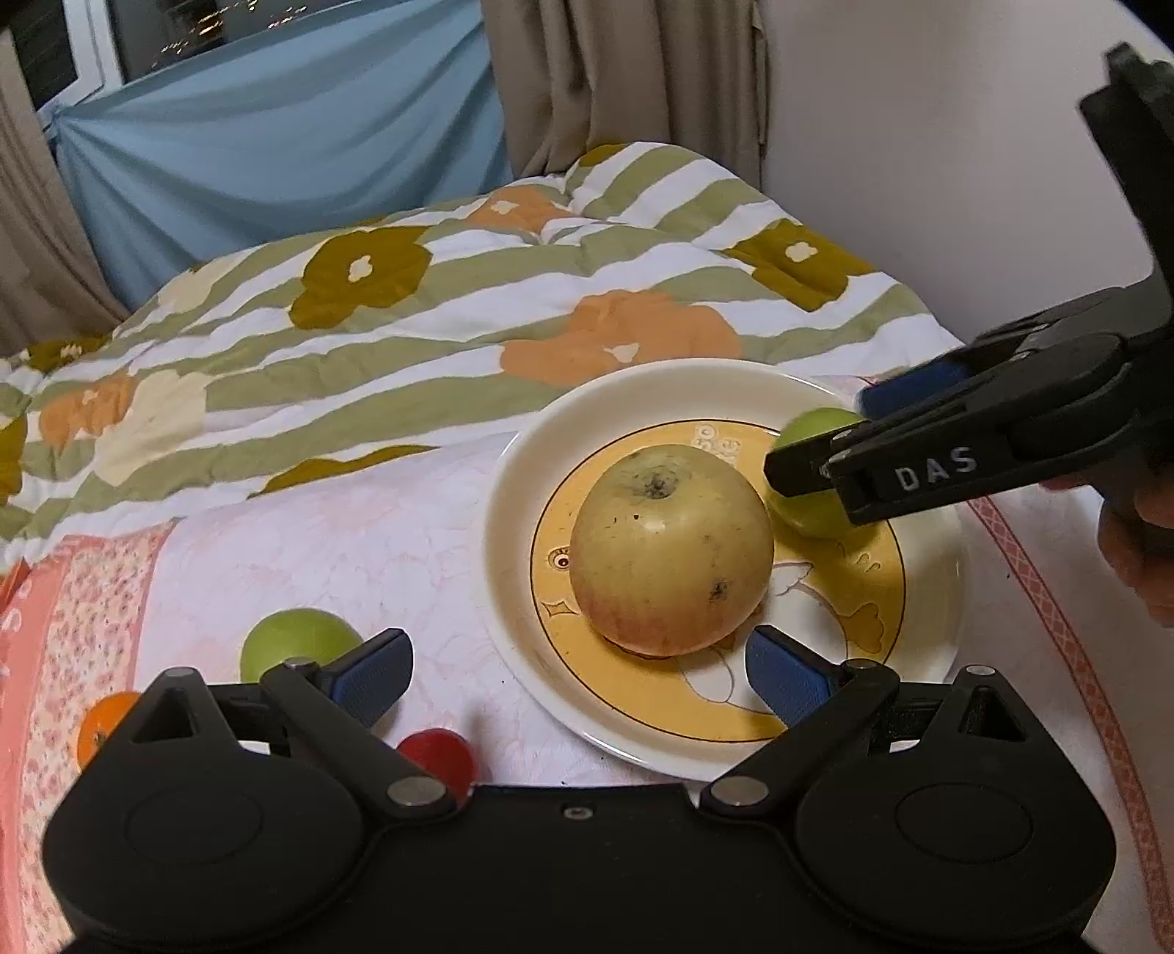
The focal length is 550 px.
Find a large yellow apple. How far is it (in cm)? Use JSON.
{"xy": [670, 538], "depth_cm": 16.4}
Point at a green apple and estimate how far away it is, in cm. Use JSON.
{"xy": [315, 634], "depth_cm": 17.3}
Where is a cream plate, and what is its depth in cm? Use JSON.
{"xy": [882, 591], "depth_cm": 20.4}
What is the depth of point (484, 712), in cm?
19.6
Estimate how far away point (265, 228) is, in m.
1.102
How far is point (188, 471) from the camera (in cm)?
59.4
